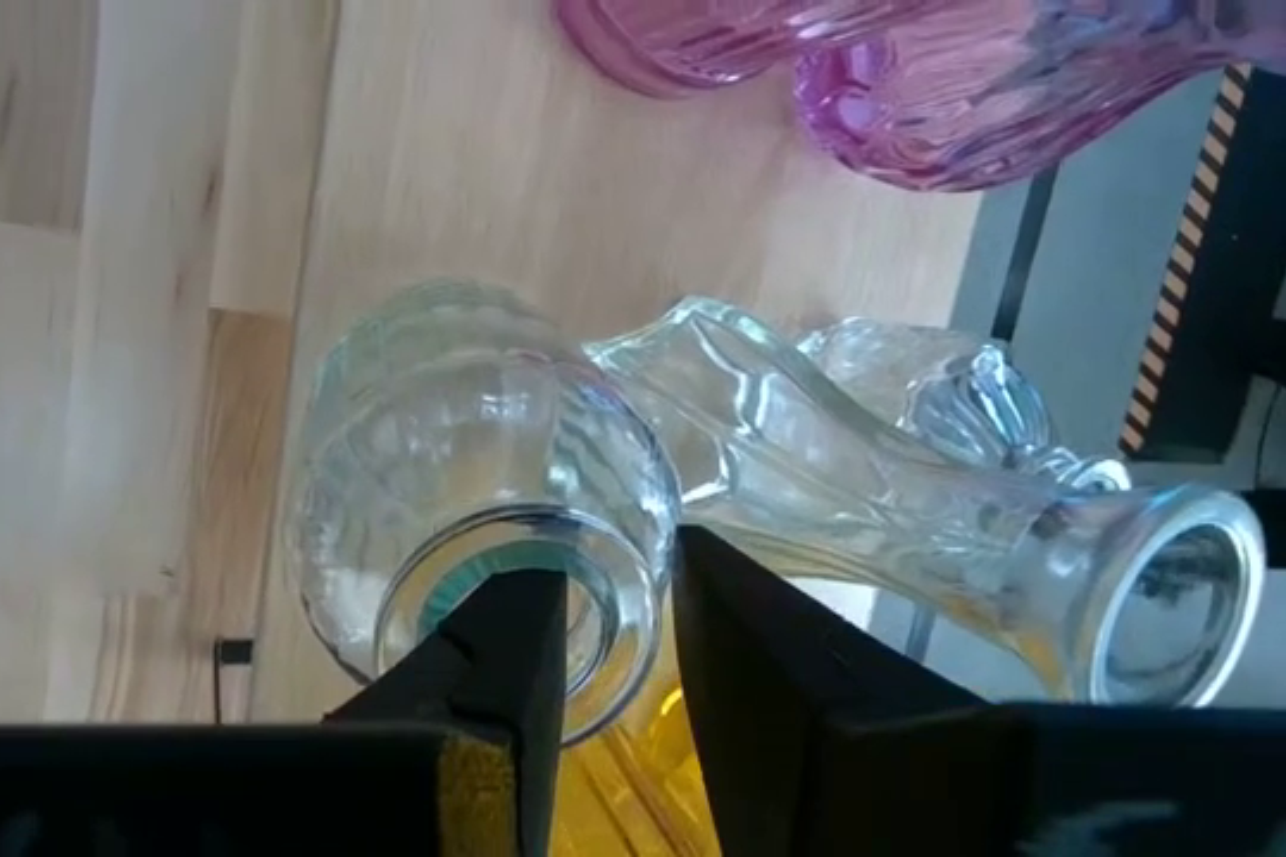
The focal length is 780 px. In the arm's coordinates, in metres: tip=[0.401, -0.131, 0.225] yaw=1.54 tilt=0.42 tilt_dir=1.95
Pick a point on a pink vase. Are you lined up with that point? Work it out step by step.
Pink vase: at (949, 105)
Spot straight below the gripper: (355, 371)
Gap right in the picture: about 0.096 m
Gap up in the picture: about 0.075 m
Picture right, in the arm's axes = (cos(yaw), sin(yaw)) = (cos(1.54), sin(1.54)) = (0.031, 1.000)
Picture up, in the arm's axes = (-sin(yaw), cos(yaw)) = (-1.000, 0.031)
Move = gap right * picture right + gap up * picture up = 0.096 * (0.031, 1.000) + 0.075 * (-1.000, 0.031) = (-0.072, 0.098) m
Target = tip + move = (0.401, -0.131) + (-0.072, 0.098) = (0.329, -0.033) m
Distance to move = sqrt((-0.072)^2 + 0.098^2) = 0.122 m
Lined up (within 0.02 m)? 0.122 >= 0.02, so no
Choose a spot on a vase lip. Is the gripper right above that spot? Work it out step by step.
Vase lip: at (1187, 510)
Spot straight below the gripper: (355, 371)
Gap right in the picture: about 0.060 m
Gap up in the picture: about 0.011 m (measured in the arm's xy plane; from this camera angle, the point appears below the landing spot)
Picture right, in the arm's axes = (cos(yaw), sin(yaw)) = (cos(1.54), sin(1.54)) = (0.031, 1.000)
Picture up, in the arm's axes = (-sin(yaw), cos(yaw)) = (-1.000, 0.031)
Move = gap right * picture right + gap up * picture up = 0.060 * (0.031, 1.000) + 0.011 * (-1.000, 0.031) = (-0.009, 0.060) m
Target = tip + move = (0.401, -0.131) + (-0.009, 0.060) = (0.392, -0.071) m
Distance to move = sqrt((-0.009)^2 + 0.060^2) = 0.061 m
Lined up (within 0.02 m)? 0.061 >= 0.02, so no
